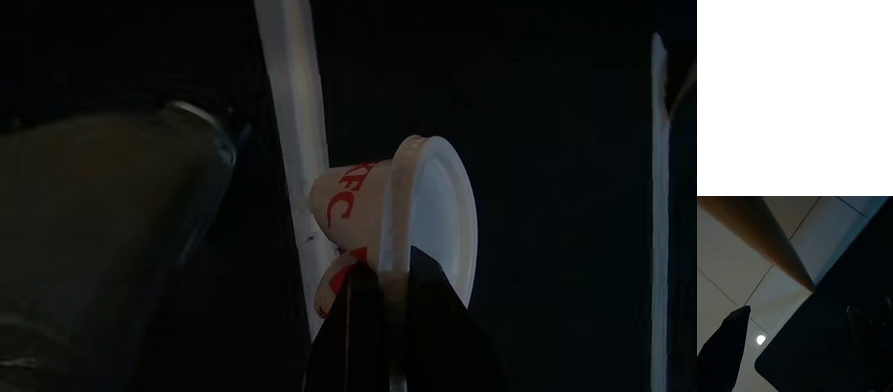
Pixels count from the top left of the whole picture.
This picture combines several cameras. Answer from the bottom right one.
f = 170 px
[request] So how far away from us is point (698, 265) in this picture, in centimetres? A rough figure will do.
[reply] 81 cm.
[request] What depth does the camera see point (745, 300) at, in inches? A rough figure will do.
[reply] 29 in.
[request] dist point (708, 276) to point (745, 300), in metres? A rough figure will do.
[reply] 0.24 m.
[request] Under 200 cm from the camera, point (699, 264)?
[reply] Yes.
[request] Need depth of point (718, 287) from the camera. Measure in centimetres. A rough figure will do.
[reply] 79 cm.
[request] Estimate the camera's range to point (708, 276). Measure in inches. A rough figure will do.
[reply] 31 in.
